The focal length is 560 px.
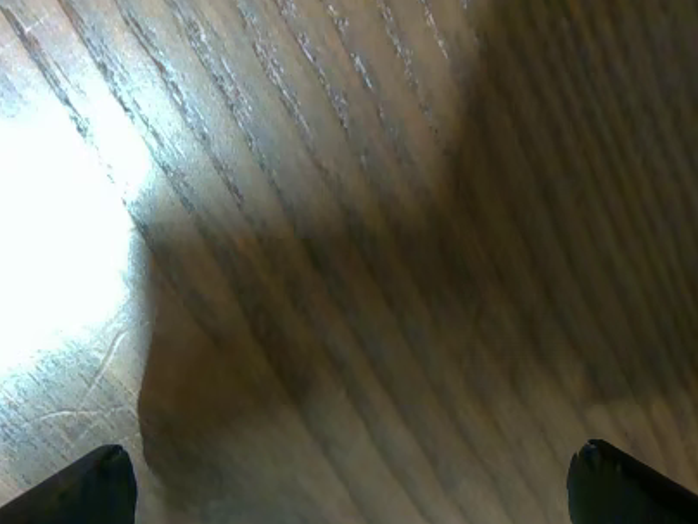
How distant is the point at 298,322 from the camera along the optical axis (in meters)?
0.10

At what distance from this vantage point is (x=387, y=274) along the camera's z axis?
96mm

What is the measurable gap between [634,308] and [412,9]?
6.6 centimetres

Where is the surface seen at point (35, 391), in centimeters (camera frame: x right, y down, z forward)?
(-5.5, 2.3, 9.8)

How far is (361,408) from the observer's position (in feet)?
0.34

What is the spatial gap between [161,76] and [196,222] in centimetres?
2.2

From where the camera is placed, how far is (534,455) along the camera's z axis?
0.365 ft

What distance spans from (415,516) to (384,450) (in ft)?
0.06

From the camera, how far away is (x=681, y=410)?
0.362ft

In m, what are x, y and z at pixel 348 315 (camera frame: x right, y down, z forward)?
(0.000, 0.009, 0.098)

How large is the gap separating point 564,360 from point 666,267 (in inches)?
0.97

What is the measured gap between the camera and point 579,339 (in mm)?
103

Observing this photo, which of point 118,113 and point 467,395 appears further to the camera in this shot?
point 467,395

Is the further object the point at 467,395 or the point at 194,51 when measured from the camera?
the point at 467,395

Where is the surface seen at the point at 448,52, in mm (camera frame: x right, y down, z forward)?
(15, -31, 85)

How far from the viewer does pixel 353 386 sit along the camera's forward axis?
0.337ft

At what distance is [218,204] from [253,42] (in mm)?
25

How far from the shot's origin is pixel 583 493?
3.46 inches

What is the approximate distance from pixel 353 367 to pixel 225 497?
1.48 inches

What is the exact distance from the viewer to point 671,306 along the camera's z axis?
10.2 cm
